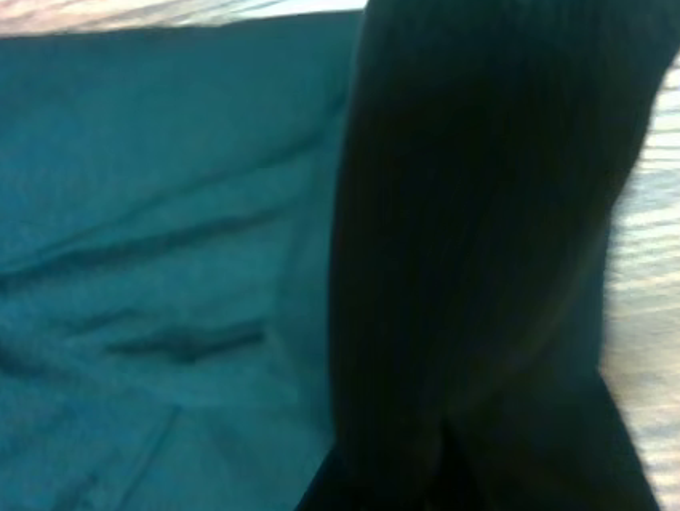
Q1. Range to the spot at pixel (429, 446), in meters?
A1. Estimated at 0.075 meters.

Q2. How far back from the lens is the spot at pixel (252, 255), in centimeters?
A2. 19.6 centimeters or so.

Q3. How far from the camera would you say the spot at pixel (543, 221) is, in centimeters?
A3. The depth is 16.3 centimeters.

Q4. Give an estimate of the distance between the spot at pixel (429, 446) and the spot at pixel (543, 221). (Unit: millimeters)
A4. It's about 109 millimeters.

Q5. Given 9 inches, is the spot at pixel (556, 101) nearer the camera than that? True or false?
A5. true

